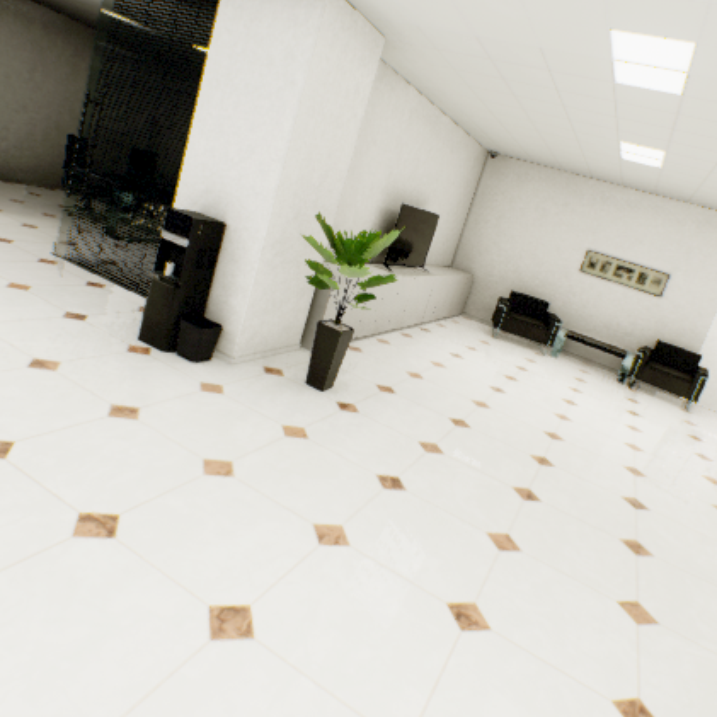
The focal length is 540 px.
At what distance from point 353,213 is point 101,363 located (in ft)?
10.8

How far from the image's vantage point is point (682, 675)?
2.59 metres

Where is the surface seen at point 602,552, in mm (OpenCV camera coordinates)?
(1517, 1185, 3426)

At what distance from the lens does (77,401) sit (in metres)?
3.39

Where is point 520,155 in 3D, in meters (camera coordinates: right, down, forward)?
(2.75, -3.45, 8.78)

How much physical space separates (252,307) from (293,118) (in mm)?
1536

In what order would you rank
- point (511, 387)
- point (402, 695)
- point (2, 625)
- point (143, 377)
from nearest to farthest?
point (2, 625), point (402, 695), point (143, 377), point (511, 387)

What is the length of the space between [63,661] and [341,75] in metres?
4.12

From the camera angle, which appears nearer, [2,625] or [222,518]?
[2,625]

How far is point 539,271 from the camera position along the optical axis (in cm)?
942

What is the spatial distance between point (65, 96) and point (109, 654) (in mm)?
10750

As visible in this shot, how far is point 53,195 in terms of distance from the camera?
31.9 ft

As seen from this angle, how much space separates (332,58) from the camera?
410 cm

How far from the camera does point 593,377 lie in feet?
27.2

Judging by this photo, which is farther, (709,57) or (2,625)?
(709,57)

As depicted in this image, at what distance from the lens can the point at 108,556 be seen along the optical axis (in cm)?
234

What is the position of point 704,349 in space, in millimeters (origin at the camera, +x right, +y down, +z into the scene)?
(5560, -159, 8445)

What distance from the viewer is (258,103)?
415cm

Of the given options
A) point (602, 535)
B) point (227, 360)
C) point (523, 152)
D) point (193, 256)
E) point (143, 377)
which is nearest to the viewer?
point (602, 535)

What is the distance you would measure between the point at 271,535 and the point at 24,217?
22.5 ft

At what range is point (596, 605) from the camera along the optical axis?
9.55 feet

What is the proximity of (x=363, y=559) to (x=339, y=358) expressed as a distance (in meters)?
2.11

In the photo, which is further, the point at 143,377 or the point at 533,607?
the point at 143,377
